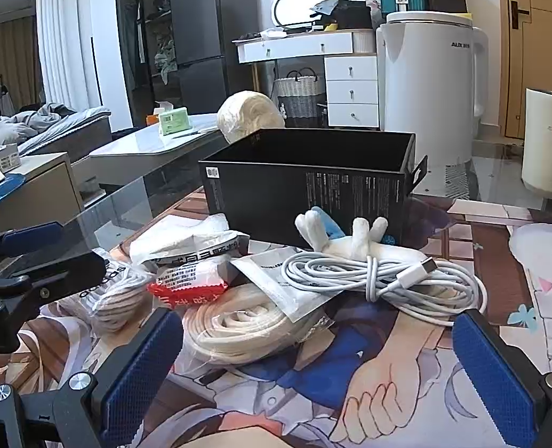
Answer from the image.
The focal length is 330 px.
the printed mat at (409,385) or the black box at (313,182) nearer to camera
the printed mat
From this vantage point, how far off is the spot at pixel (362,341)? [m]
0.182 metres
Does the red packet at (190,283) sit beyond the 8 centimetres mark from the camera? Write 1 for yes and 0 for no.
1
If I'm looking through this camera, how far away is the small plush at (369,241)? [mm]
220 millimetres
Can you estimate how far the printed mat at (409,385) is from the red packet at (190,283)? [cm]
14.3 centimetres
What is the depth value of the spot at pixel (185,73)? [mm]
2404 millimetres
